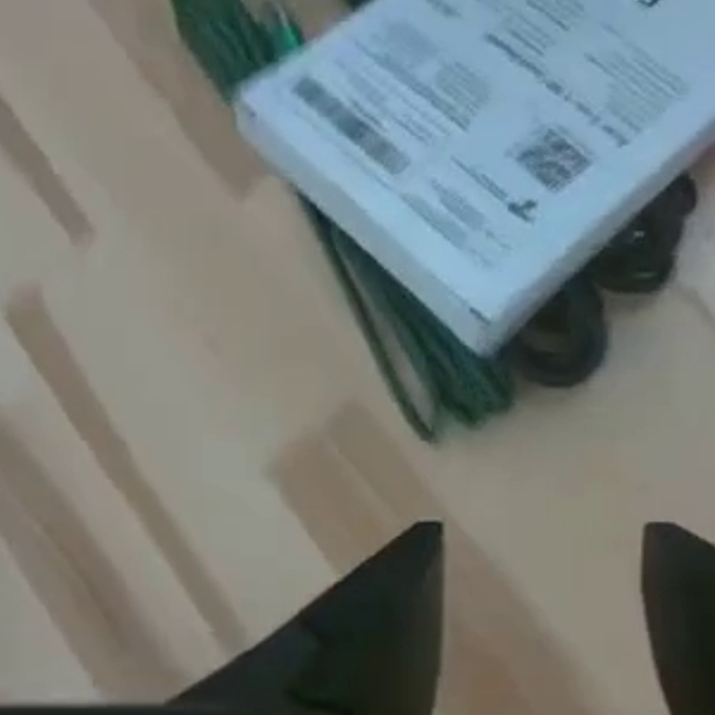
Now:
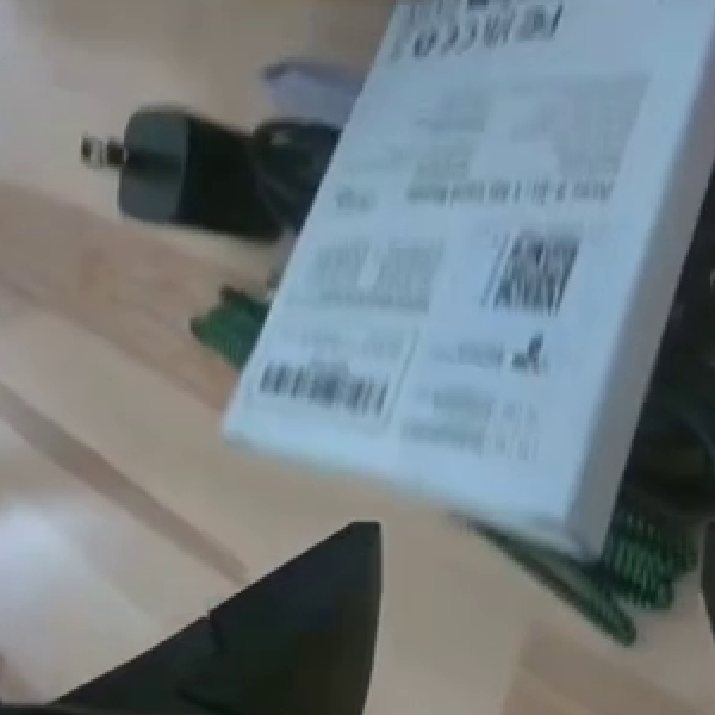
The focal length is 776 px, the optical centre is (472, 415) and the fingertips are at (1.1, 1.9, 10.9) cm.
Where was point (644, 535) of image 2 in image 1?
[494, 373]
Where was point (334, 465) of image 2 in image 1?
[332, 185]
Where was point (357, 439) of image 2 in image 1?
[362, 178]
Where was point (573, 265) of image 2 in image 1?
[580, 173]
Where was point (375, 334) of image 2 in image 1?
[415, 117]
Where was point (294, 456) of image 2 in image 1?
[299, 157]
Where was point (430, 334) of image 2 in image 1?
[458, 146]
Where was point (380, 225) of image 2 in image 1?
[454, 39]
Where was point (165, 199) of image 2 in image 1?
out of view
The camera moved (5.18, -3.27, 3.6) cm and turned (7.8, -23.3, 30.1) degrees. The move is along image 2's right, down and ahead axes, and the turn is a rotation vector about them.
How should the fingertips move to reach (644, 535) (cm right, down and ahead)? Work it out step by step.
Same point in image 1: (494, 373)
Lens distortion: small
Corrected for the turn = (494, 373) rotated by (-7.8, 23.3, -30.1) degrees = (818, 383)
Parallax in x = 818 - 644 = 174 px
Pixels from centre = 818 - 472 = 346 px
Depth = (focal length · move right - pixels from centre · move ahead) / parallax = (776 · 5.18 - 346 · 3.6) / 174 = (4019.68 - 1245.6) / 174 = 2774.08 / 174 = 15.9 cm
Right of the camera = (x - centre x) · depth / focal length = (644 - 472) · 15.9 / 776 = 3.5 cm
Down from the camera = (y - centre y) · depth / focal length = (535 - 415) · 15.9 / 776 = 2.5 cm
Offset = (right, down, depth) - fingertips = (3.5, 2.5, 15.9) - (1.1, 1.9, 10.9) = (2.4, 0.6, 5.0) cm
Would closing now pinch that exact spot? no
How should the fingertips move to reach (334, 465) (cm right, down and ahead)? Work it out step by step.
Same point in image 1: (332, 185)
Lens distortion: small
Corrected for the turn = (332, 185) rotated by (-7.8, 23.3, -30.1) degrees = (571, 312)
Parallax in x = 571 - 334 = 237 px
Pixels from centre = 571 - 472 = 99 px
Depth = (focal length · move right - pixels from centre · move ahead) / parallax = (776 · 5.18 - 99 · 3.6) / 237 = (4019.68 - 356.4) / 237 = 3663.28 / 237 = 15.5 cm
Right of the camera = (x - centre x) · depth / focal length = (334 - 472) · 15.5 / 776 = -2.8 cm
Down from the camera = (y - centre y) · depth / focal length = (465 - 415) · 15.5 / 776 = 1.0 cm
Offset = (right, down, depth) - fingertips = (-2.8, 1.0, 15.5) - (1.1, 1.9, 10.9) = (-3.9, -0.9, 4.6) cm
Would closing now pinch that exact spot? no
